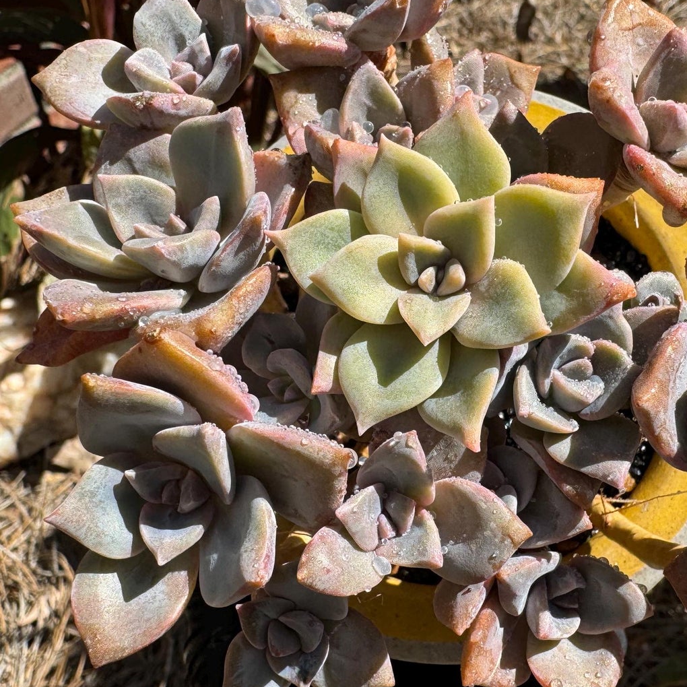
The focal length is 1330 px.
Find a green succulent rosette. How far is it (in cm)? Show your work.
Position in the image: (446, 271)
Edges: (329, 382), (577, 178)
Size in pixels = sqrt((577 - 329)^2 + (382 - 178)^2) = 321 px
True size ≈ 8.3 cm
Depth = focal length * true size / size in pixels = 1330 * 8.3 / 321 = 34.4 cm
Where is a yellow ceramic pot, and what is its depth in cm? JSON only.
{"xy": [615, 525], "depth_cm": 46.0}
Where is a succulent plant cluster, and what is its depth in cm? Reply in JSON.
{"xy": [452, 337], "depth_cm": 35.8}
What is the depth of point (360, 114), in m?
0.39
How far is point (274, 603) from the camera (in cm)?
37.6
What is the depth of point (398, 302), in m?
0.34
